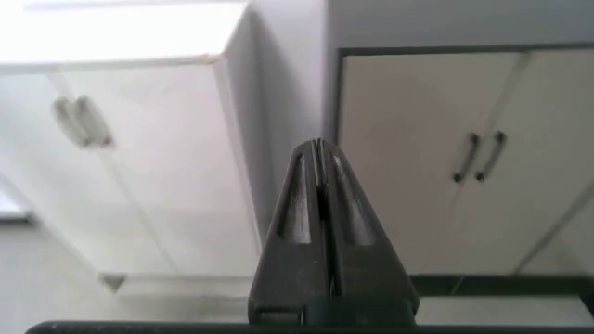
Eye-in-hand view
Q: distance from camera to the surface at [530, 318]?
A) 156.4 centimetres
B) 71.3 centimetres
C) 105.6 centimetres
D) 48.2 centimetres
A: C)
